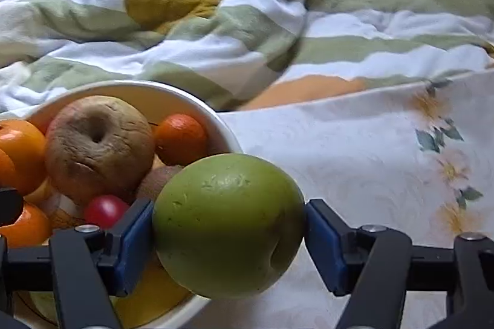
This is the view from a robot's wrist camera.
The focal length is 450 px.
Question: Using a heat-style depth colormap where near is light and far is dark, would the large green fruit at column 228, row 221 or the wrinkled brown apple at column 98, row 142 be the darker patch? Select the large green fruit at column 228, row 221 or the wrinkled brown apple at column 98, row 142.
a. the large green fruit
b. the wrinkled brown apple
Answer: b

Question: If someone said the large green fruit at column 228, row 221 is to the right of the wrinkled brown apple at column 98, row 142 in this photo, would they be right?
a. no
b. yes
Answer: b

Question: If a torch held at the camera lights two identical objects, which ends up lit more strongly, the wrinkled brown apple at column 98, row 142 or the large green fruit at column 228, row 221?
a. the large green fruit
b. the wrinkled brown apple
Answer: a

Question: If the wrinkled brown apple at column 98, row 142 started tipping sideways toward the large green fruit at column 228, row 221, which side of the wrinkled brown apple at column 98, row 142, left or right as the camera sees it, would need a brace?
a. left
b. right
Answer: b

